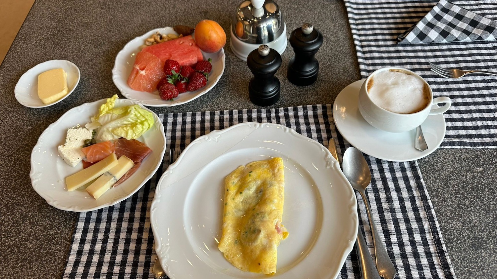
Input: How wide is the white coffee cup, for grasping purposes in mm? Reply in plain English.
Output: A gripper closing on the white coffee cup needs an opening of about 87 mm.
Input: longest dimension the white coffee cup
Use mm. Reply in plain English.
Output: Physically, the white coffee cup is about 122 mm in length.
Input: Would you say the white ceramic dish near column 59, row 169 or the small white butter dish near column 31, row 82 is farther from the camera? Reply in plain English.
Output: For the white ceramic dish near column 59, row 169 versus the small white butter dish near column 31, row 82, the deeper object is the small white butter dish.
Input: For a two-finger grasp, how wide is the white ceramic dish near column 59, row 169 in mm? Reply in plain English.
Output: The breadth of the white ceramic dish near column 59, row 169 is about 195 mm.
Input: The oval fruit plate near column 154, row 97 width in mm? Reply in plain English.
Output: Edge to edge, the oval fruit plate near column 154, row 97 spans 184 mm.
